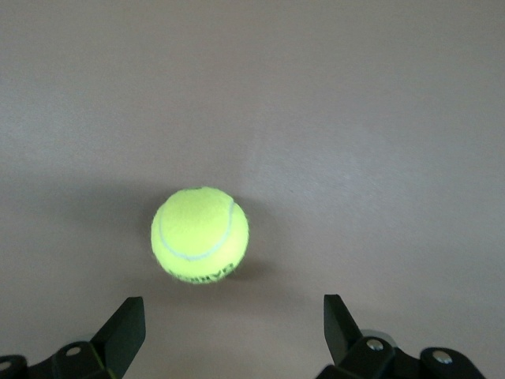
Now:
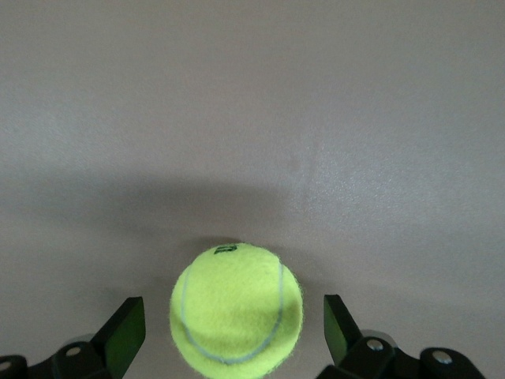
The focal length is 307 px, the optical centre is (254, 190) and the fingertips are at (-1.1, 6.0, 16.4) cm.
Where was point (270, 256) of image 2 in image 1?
[224, 194]
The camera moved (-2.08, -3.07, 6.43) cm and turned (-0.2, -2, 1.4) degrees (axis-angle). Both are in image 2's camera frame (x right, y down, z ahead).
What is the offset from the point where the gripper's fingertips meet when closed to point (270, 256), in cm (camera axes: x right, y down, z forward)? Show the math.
Same point in image 1: (224, 194)
Lens distortion: small
Without the rotation = (224, 194) rotated by (0.2, 2, -1.4) degrees = (235, 194)
Disparity in y = 194 - 256 = -62 px
Pixels from centre = 194 - 190 = 4 px
Depth = (focal length * move down - pixels from centre * move ahead) / disparity = (307 * (-3.07) - 4 * 6.43) / (-62) = (-942.49 - 25.72) / (-62) = -968.21 / (-62) = 15.6 cm
Right of the camera = (x - centre x) * depth / focal length = (270 - 254) * 15.6 / 307 = 0.8 cm
Down from the camera = (y - centre y) * depth / focal length = (256 - 190) * 15.6 / 307 = 3.4 cm
From the fingertips = (right, down, depth) - fingertips = (0.8, 3.4, 15.6) - (-1.1, 6.0, 16.4) = (1.9, -2.6, -0.8) cm
Between the fingers? no
